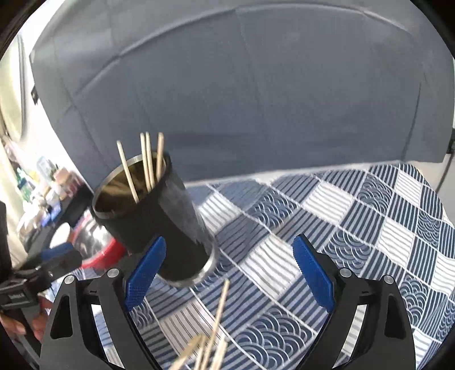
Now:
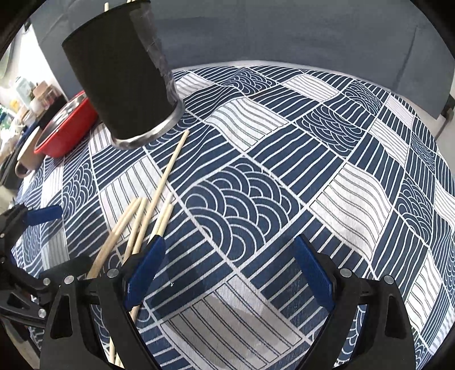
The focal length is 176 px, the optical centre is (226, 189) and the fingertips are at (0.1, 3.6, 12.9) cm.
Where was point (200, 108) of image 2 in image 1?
[234, 251]
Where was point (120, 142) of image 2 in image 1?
[168, 281]
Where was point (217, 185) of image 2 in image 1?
[258, 328]
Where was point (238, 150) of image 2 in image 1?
[270, 299]
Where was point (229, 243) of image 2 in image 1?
[266, 361]
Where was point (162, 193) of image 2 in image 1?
[217, 333]
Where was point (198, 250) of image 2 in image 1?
[247, 366]
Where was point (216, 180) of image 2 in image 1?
[257, 325]
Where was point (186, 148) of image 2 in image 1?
[230, 297]
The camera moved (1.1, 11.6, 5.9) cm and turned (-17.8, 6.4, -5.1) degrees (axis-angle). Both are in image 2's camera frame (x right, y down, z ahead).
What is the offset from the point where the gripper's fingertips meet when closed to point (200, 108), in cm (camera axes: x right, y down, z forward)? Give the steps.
In image 1: (234, 251)
Lens distortion: too large to triangulate
Depth by eye ≈ 21.1 cm
Right of the camera ≈ -3.5 cm
Down from the camera ≈ -10.6 cm
Offset = (right, down, depth) − fingertips = (-3.5, -10.6, 21.1) − (0.1, 3.6, 12.9) = (-3.6, -14.2, 8.2) cm
If I closed now, would that point be between the fingertips? no
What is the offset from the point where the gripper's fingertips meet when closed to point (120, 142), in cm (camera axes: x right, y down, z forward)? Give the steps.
In image 1: (168, 281)
Lens distortion: too large to triangulate
Depth by eye ≈ 18.8 cm
Right of the camera ≈ -13.6 cm
Down from the camera ≈ -6.0 cm
Offset = (right, down, depth) − fingertips = (-13.6, -6.0, 18.8) − (0.1, 3.6, 12.9) = (-13.7, -9.6, 5.9) cm
If I closed now, would that point be between the fingertips? no
